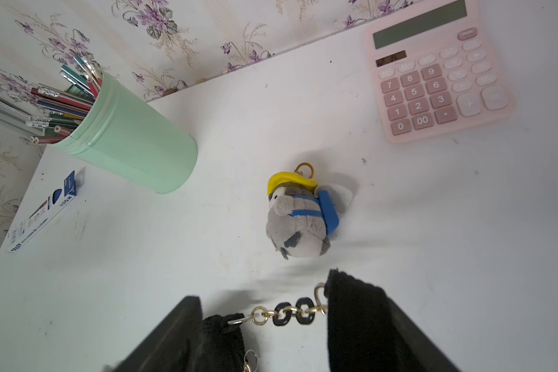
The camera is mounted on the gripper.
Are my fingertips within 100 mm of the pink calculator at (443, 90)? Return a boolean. false
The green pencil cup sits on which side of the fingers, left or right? left
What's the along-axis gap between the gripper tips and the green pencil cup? approximately 213 mm
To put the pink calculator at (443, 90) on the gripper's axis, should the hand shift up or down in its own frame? up
